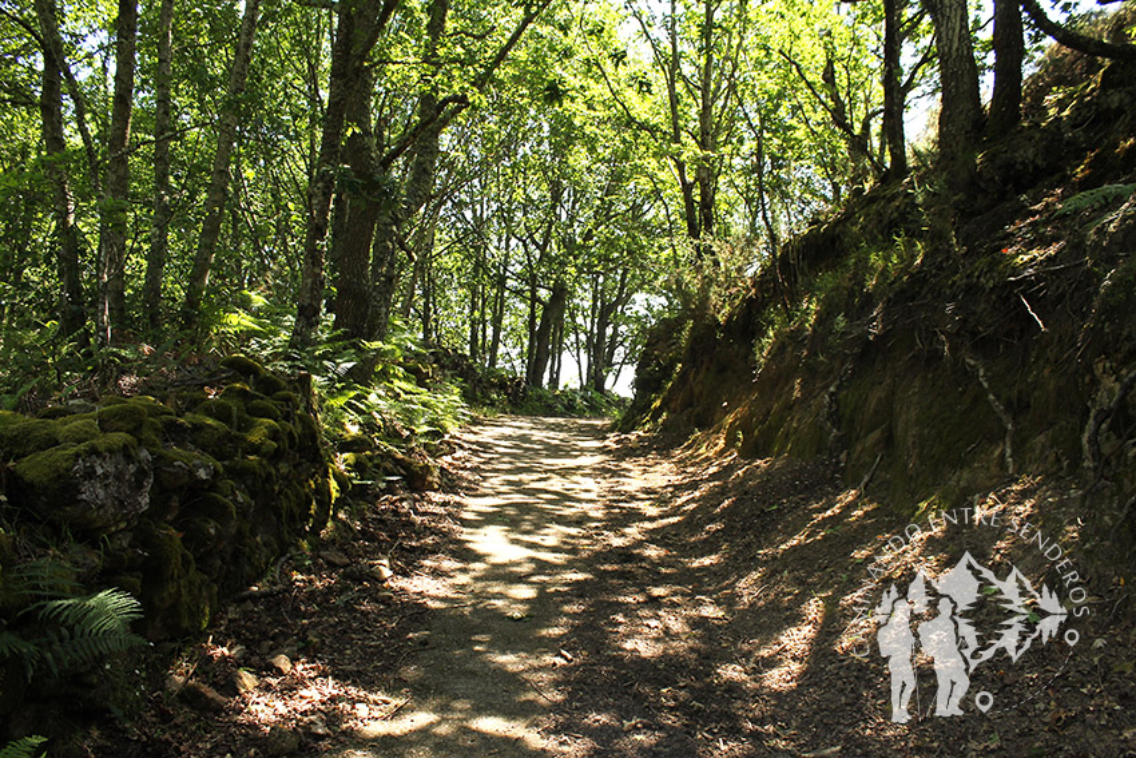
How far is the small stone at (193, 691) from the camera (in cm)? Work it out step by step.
Endpoints: (166, 680), (224, 708)
True size: about 33.3 cm
Size in pixels = sqrt((224 - 166)^2 + (708 - 680)^2) = 64 px
Focal length: about 640 px
Distance from the camera = focal length * true size / size in pixels = 640 * 33.3 / 64 = 333.0 cm
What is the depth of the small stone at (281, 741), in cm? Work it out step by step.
Endpoints: (265, 741), (300, 741)
True size: about 17.4 cm
Size in pixels = 300 - 265 = 35 px
Distance from the camera = focal length * true size / size in pixels = 640 * 17.4 / 35 = 318.2 cm
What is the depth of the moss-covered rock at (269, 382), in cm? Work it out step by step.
Endpoints: (254, 374), (285, 390)
True size: about 33.4 cm
Size in pixels = sqrt((285 - 254)^2 + (390 - 374)^2) = 35 px
Distance from the camera = focal length * true size / size in pixels = 640 * 33.4 / 35 = 610.7 cm
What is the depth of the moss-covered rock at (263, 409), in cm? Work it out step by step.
Endpoints: (246, 406), (280, 412)
True size: about 30.3 cm
Size in pixels = sqrt((280 - 246)^2 + (412 - 406)^2) = 35 px
Distance from the camera = focal length * true size / size in pixels = 640 * 30.3 / 35 = 554.1 cm
